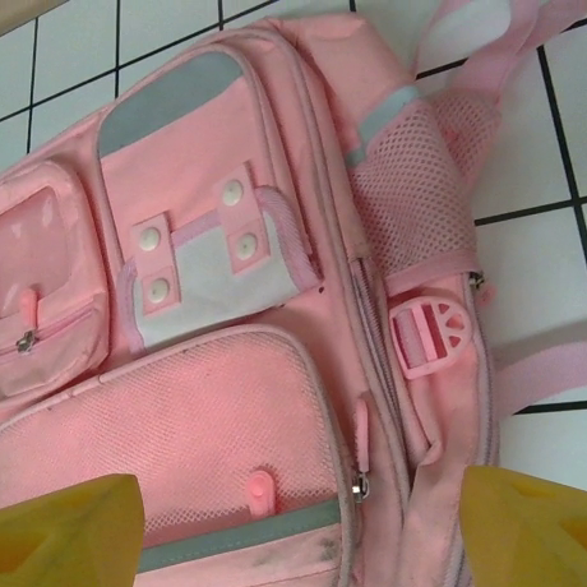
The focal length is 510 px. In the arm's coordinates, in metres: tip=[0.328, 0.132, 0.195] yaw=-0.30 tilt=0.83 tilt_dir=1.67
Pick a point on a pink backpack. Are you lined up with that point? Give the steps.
Pink backpack: at (222, 319)
Where the gripper would land, going straight down: (422, 474)
Error right in the picture: about -0.093 m
Error up in the picture: about 0.077 m
Picture right, in the arm's axes = (cos(yaw), sin(yaw)) = (cos(-0.30), sin(-0.30)) = (0.955, -0.296)
Picture up, in the arm's axes = (-sin(yaw), cos(yaw)) = (0.296, 0.955)
Move = error right * picture right + error up * picture up = -0.093 * (0.955, -0.296) + 0.077 * (0.296, 0.955) = (-0.066, 0.101) m
Target = tip + move = (0.328, 0.132) + (-0.066, 0.101) = (0.262, 0.233) m
Distance to move = sqrt((-0.066)^2 + 0.101^2) = 0.121 m
Lined up (within 0.02 m)? 0.121 >= 0.02, so no
